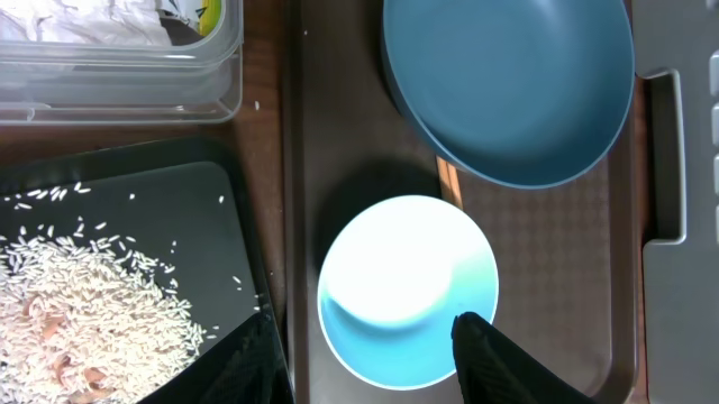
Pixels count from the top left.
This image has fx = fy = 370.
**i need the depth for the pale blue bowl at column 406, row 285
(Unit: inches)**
10.6

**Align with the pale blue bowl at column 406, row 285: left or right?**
right

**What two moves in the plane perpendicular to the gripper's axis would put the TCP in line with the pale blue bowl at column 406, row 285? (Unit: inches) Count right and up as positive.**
1.3, -4.0

